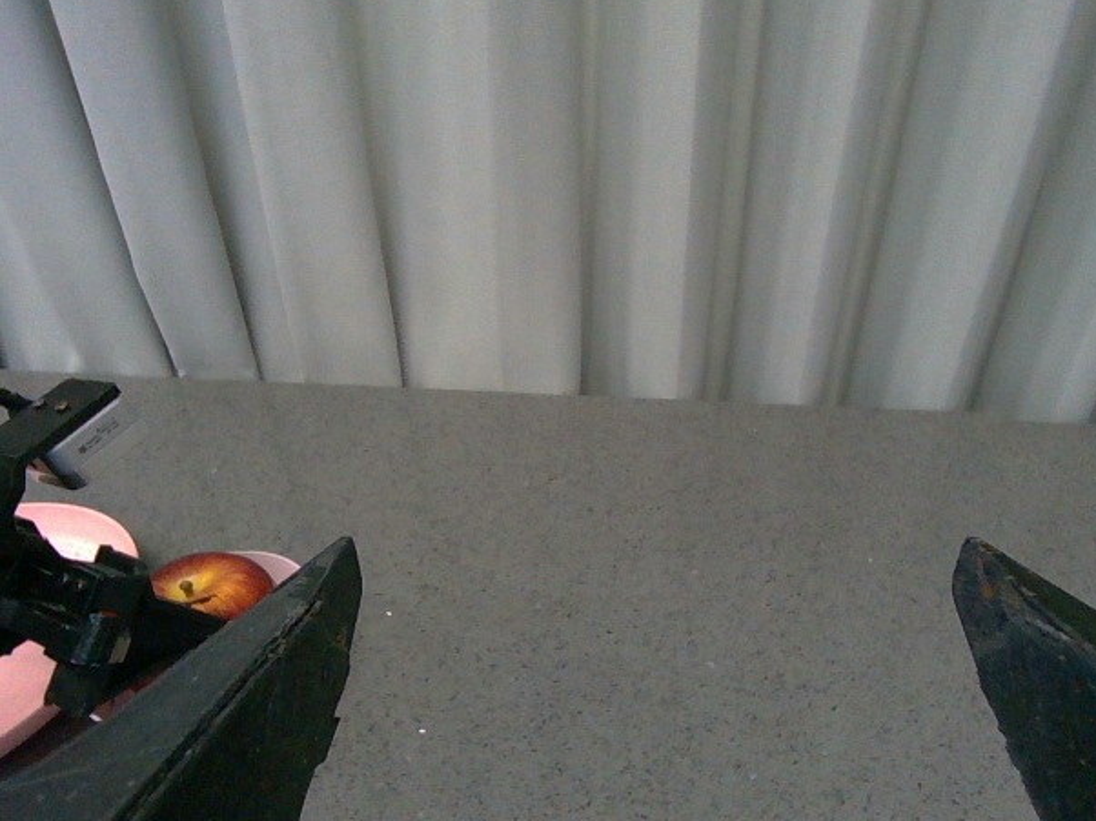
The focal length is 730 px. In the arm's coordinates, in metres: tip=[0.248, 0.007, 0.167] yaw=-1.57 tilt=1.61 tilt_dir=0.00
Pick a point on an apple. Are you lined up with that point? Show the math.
Apple: at (212, 585)
Where the gripper would land, going straight down: below the picture
Error right in the picture: about -0.224 m
Error up in the picture: about 0.233 m
Picture right, in the arm's axes = (cos(yaw), sin(yaw)) = (cos(-1.57), sin(-1.57)) = (0.001, -1.000)
Picture up, in the arm's axes = (-sin(yaw), cos(yaw)) = (1.000, 0.001)
Move = error right * picture right + error up * picture up = -0.224 * (0.001, -1.000) + 0.233 * (1.000, 0.001) = (0.233, 0.224) m
Goal = tip + move = (0.248, 0.007) + (0.233, 0.224) = (0.481, 0.231) m
Length of the move = sqrt(0.233^2 + 0.224^2) = 0.323 m
Lined up (within 0.02 m)? 0.323 >= 0.02, so no
